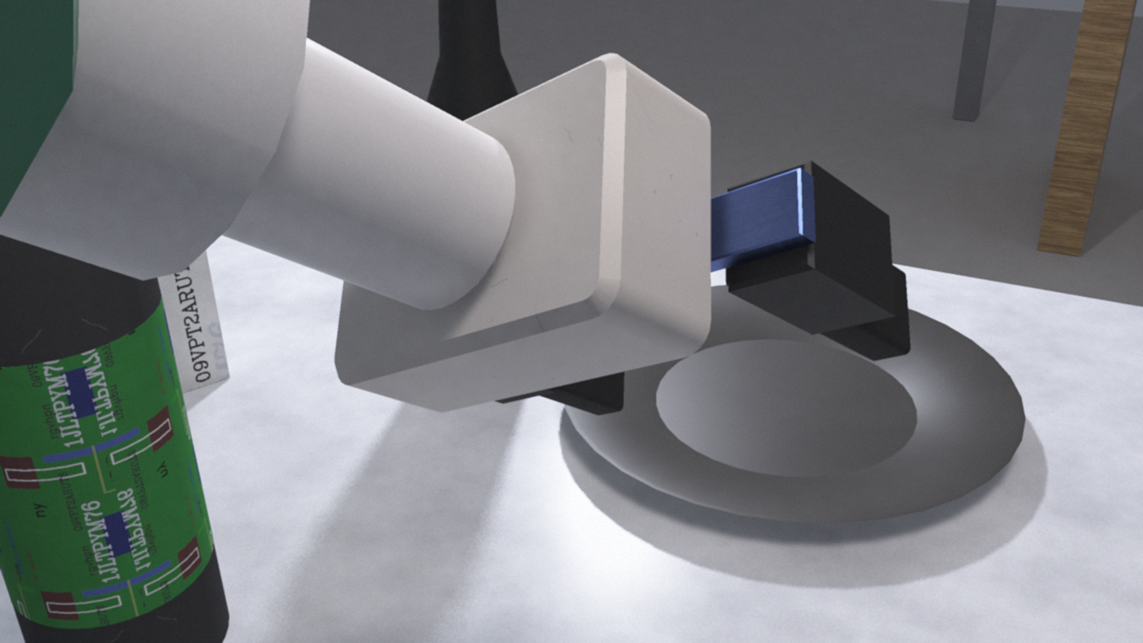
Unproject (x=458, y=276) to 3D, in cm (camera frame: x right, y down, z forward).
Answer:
(-2.3, -0.9, 23.2)

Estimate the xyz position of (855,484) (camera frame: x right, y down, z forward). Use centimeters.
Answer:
(13.3, 7.7, 52.8)

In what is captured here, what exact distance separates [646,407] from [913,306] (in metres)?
0.214

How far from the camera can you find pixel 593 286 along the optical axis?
21.5cm

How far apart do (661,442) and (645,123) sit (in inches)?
13.69

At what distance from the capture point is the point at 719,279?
2.447 feet

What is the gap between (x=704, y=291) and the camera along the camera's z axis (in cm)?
23.6

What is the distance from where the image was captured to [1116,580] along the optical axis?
18.88 inches

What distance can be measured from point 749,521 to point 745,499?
14 millimetres

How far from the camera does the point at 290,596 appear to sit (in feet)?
1.576

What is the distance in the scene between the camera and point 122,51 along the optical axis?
0.538 feet

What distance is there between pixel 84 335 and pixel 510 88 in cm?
28.5

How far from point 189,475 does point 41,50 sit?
30.8cm

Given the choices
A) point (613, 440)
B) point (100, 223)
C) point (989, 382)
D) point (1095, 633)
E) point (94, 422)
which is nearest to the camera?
point (100, 223)

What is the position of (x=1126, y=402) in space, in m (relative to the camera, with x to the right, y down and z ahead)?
(0.298, 0.044, 0.603)

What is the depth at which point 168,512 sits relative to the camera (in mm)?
410

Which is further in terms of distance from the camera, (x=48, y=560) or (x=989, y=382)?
(x=989, y=382)

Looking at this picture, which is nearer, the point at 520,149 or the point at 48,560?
the point at 520,149

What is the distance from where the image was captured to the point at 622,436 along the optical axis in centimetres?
56.1

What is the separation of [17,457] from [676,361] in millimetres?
364

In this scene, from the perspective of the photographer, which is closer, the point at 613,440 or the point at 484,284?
the point at 484,284

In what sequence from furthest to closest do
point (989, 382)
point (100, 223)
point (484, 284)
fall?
point (989, 382) → point (484, 284) → point (100, 223)

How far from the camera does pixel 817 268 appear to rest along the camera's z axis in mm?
234
